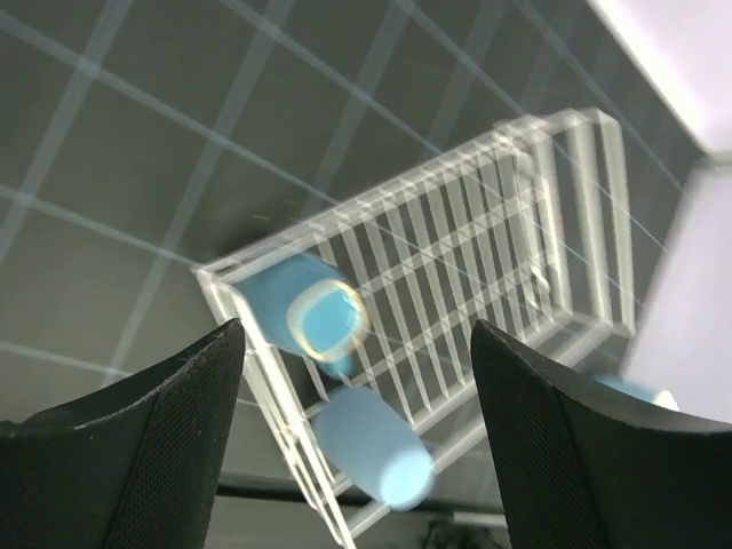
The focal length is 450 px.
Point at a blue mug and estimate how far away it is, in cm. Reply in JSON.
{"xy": [311, 315], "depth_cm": 29.1}
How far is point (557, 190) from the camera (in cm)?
61.9
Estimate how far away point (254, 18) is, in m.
0.381
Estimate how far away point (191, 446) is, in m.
0.101
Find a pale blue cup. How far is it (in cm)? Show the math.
Position in the image: (361, 435)
Edge pixels: (328, 401), (423, 497)
Apparent size = sqrt((423 - 328)^2 + (497 - 401)^2) = 135 px
Real size: about 12.0 cm
Distance from the camera = focal length * real size / apparent size = 450 * 12.0 / 135 = 40.0 cm
